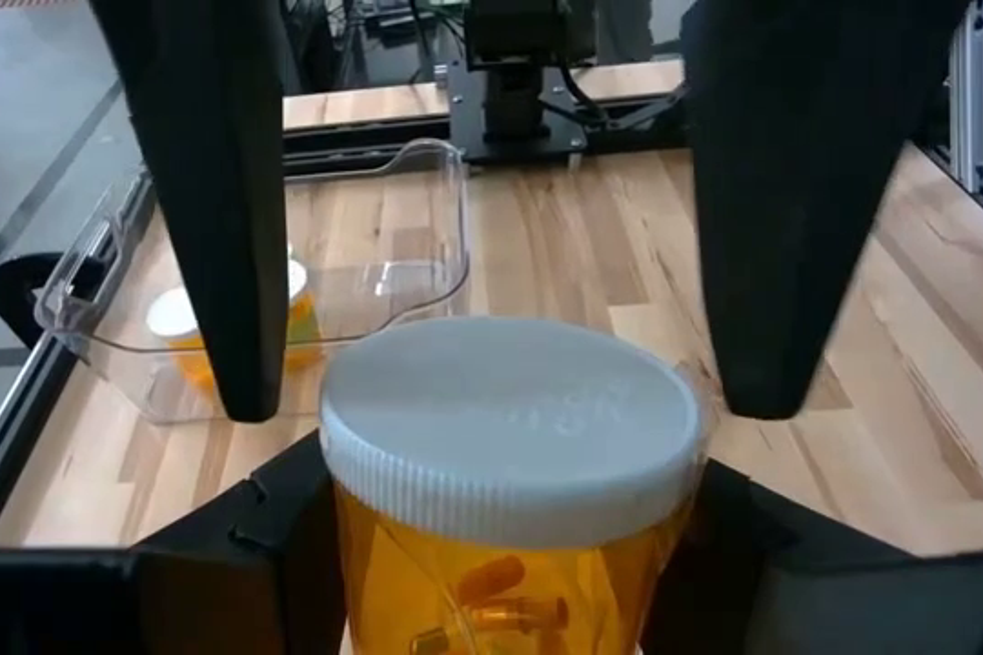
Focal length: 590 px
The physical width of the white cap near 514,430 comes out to 1.8 inches.
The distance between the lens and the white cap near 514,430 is 2.7 inches.
